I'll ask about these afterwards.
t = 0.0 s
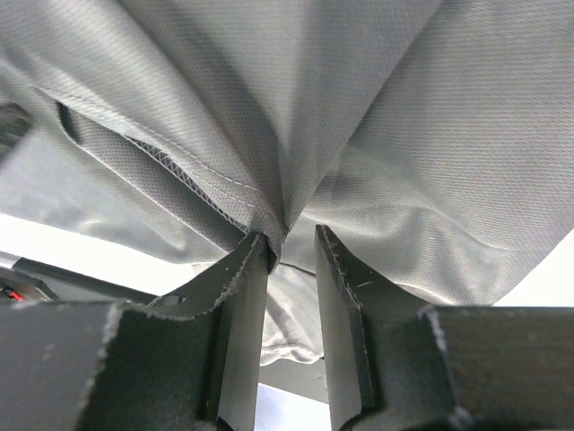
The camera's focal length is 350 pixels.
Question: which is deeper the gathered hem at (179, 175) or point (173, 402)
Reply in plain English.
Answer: It's the gathered hem at (179, 175).

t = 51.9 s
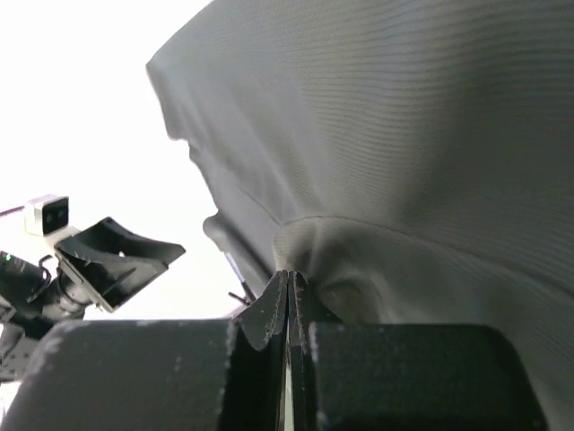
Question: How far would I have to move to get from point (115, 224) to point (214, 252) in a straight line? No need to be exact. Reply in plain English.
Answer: They're about 448 mm apart.

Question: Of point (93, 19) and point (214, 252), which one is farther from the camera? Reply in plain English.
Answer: My answer is point (214, 252).

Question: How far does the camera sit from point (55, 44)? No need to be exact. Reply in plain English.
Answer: That's 563 mm.

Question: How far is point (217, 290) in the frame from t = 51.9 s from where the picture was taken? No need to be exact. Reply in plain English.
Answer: Somewhere near 954 mm.

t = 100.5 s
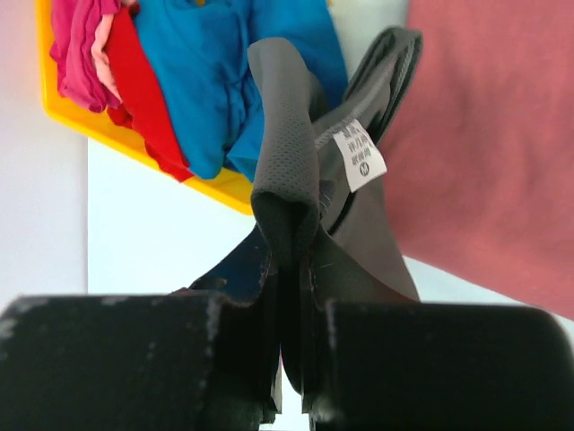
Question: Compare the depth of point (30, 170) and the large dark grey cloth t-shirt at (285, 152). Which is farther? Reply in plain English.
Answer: I'd go with point (30, 170).

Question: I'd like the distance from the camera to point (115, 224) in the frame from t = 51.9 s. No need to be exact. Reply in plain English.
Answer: Roughly 454 mm from the viewpoint.

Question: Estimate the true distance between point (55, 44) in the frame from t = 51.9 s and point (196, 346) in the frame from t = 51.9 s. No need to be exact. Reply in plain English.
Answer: They're about 727 mm apart.

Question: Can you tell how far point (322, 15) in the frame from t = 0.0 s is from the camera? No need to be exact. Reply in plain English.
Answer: 109 mm from the camera.

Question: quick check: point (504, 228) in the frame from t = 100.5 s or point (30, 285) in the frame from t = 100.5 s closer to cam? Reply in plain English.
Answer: Going with point (504, 228) in the frame from t = 100.5 s.

